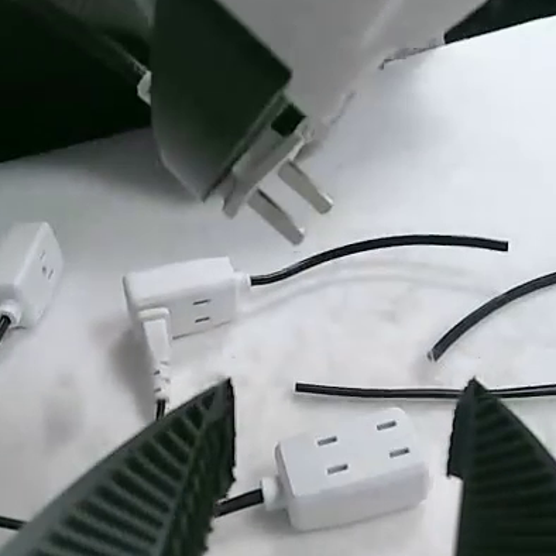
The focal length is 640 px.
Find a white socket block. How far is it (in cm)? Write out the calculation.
Pixel: (352, 464)
Edge pixels: (262, 497), (420, 452)
Span in pixels = sqrt((420 - 262)^2 + (497 - 452)^2) = 164 px
Physical span: about 5.2 cm
Depth = focal length * physical span / span in pixels = 640 * 5.2 / 164 = 20.3 cm
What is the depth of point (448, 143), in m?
0.34
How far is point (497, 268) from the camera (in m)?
0.28
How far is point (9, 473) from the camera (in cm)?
22.4
